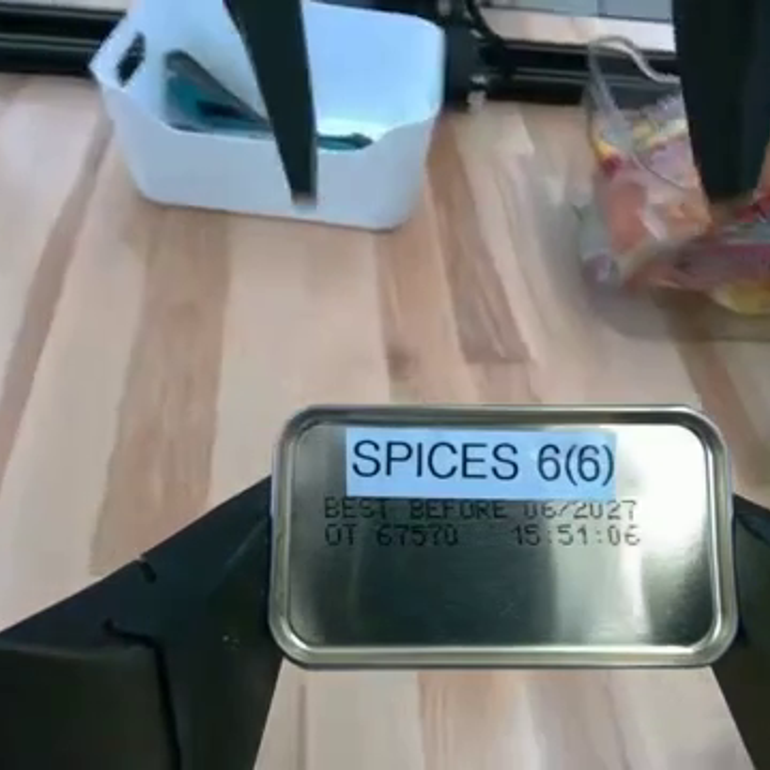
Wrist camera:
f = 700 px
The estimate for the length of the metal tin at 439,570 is 5.7 cm.
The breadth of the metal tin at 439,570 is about 3.3 cm.
